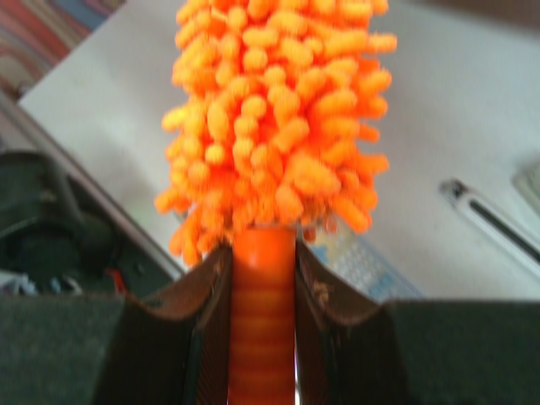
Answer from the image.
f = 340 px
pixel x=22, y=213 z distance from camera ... 22 centimetres
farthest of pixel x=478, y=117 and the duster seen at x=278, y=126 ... pixel x=478, y=117
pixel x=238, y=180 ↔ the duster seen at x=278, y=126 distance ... 2 centimetres
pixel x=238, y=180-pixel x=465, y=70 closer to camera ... pixel x=238, y=180
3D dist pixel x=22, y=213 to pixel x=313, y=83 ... 22 centimetres
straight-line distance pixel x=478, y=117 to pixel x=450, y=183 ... 8 centimetres
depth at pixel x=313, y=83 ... 11 centimetres
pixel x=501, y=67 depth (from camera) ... 36 centimetres
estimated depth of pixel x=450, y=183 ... 33 centimetres
